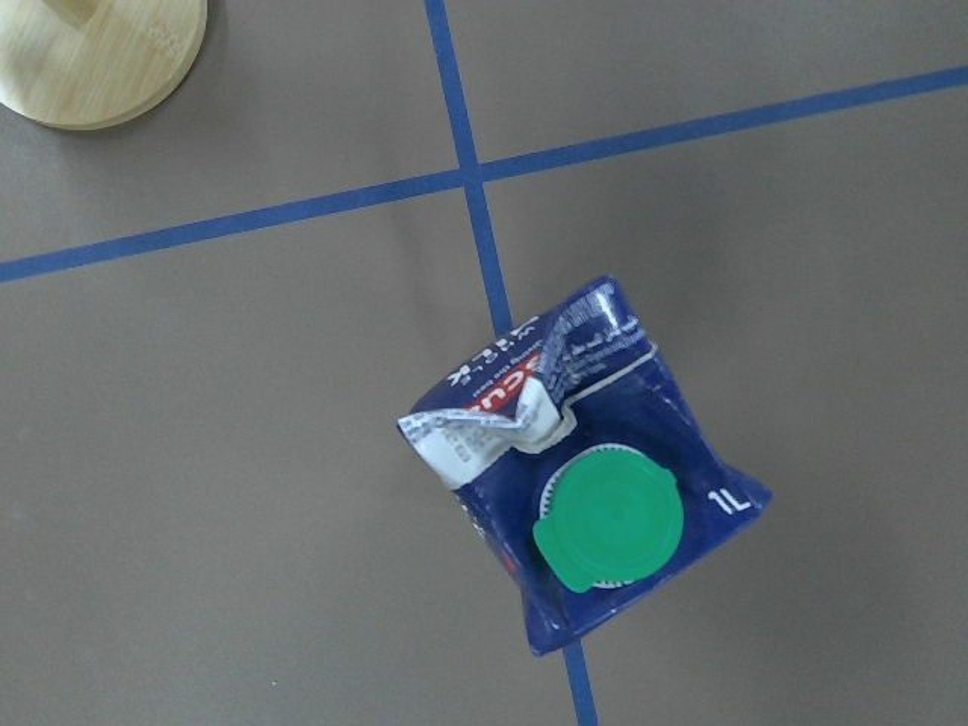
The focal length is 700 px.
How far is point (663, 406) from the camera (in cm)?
16.8
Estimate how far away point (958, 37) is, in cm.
37.0
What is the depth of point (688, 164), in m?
0.366
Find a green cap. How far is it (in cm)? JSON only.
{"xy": [610, 528], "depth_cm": 16.3}
